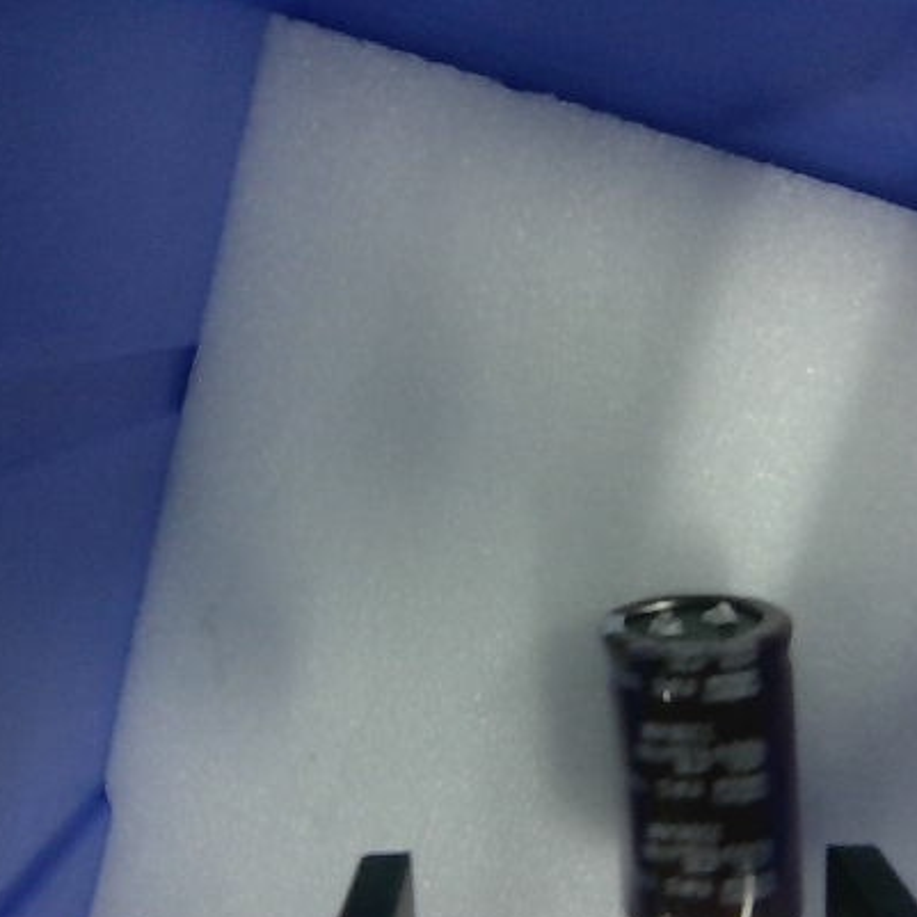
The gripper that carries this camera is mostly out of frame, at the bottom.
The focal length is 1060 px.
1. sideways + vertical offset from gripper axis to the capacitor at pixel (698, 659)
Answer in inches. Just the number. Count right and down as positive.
(0.5, -1.4)
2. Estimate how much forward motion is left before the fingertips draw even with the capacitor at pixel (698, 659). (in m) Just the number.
0.011
